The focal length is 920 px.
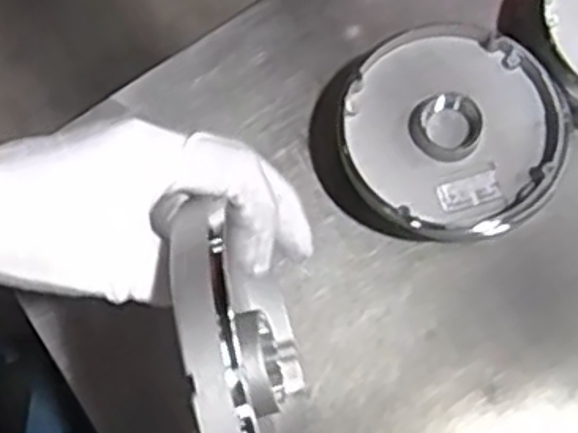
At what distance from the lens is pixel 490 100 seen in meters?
0.622

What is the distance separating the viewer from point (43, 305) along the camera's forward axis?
626 millimetres

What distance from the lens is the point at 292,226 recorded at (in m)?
0.379

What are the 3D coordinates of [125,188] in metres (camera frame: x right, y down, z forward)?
(-0.062, -0.010, 0.343)

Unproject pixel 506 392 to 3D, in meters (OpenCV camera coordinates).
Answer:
(0.143, 0.117, 0.617)

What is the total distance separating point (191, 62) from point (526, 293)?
288 millimetres

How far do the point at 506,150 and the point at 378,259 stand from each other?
11.3 cm

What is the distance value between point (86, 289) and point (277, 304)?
11.2 cm

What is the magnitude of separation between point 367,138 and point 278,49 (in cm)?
11.1

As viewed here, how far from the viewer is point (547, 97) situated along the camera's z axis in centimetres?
60.5

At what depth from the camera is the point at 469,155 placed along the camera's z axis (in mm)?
604

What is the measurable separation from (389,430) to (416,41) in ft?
0.858

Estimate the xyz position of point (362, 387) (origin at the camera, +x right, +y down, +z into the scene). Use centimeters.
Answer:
(4.9, 11.4, 61.6)

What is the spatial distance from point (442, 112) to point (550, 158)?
0.074 meters

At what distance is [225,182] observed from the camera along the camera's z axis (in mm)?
348

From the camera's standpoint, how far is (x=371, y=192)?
609mm

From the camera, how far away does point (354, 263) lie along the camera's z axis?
64.0 cm

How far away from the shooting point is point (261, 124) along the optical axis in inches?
26.06
